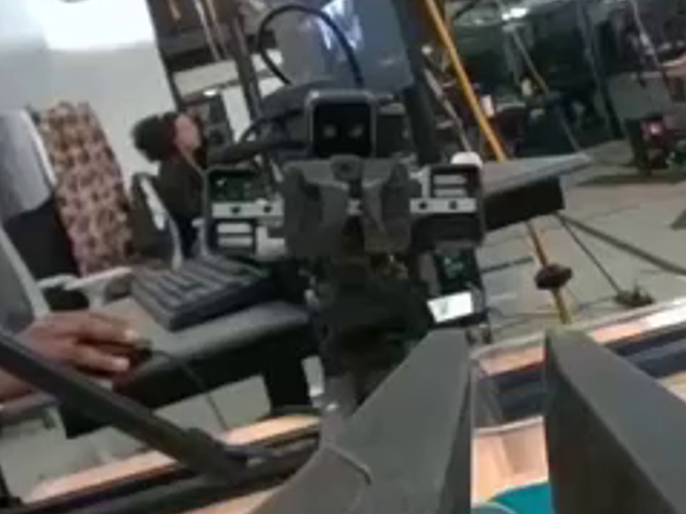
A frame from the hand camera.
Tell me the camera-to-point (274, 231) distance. Approx. 60.9 centimeters.
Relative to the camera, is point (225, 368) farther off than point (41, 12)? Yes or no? No.
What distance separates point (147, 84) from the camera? Approx. 518.5 centimeters.
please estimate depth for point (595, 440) Approx. 8.1 centimeters.
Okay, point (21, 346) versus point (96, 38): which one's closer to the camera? Point (21, 346).
